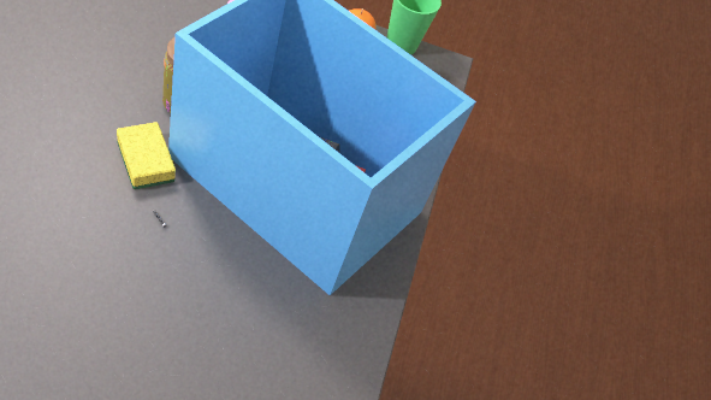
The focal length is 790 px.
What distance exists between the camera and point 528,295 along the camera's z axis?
7.453 ft

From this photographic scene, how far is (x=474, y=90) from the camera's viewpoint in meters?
2.751

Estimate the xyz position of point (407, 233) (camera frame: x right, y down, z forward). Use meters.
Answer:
(0.070, 0.045, 1.096)

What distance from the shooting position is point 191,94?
0.961 meters

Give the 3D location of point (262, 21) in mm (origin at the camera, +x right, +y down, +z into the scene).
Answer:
(-121, -233, 1038)

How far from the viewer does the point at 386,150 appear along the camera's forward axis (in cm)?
108.3

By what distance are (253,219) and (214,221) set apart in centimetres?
5.3

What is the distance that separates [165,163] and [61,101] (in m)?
0.195

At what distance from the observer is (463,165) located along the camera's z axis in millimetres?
2525

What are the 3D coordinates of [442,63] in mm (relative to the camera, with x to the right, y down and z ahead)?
(140, -223, 1329)

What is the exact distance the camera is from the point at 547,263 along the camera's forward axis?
7.743ft

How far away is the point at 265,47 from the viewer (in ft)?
3.572

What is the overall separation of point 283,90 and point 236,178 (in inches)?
8.29

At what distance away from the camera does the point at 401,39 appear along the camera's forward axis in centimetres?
129.0

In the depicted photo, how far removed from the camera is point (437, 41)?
2.868 metres

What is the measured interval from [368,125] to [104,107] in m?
0.377
